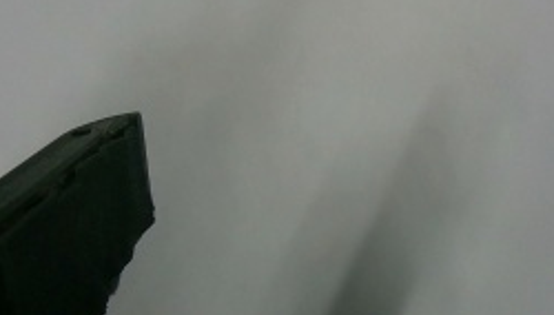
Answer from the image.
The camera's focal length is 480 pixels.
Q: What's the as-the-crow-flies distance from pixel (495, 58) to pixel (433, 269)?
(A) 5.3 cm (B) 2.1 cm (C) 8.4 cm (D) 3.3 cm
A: C
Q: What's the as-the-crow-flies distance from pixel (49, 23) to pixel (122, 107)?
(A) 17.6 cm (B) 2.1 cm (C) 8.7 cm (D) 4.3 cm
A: D
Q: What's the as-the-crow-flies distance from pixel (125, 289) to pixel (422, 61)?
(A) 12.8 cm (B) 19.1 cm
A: A
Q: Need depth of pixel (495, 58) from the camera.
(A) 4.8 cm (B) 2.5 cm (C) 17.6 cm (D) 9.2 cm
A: C
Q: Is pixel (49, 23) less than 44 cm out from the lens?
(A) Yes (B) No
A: A
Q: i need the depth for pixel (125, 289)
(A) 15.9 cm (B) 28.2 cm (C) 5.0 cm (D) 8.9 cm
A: A
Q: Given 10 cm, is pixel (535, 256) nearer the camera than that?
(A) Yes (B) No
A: B
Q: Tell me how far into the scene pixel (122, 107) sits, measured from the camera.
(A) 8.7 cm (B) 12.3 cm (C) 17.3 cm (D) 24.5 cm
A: C
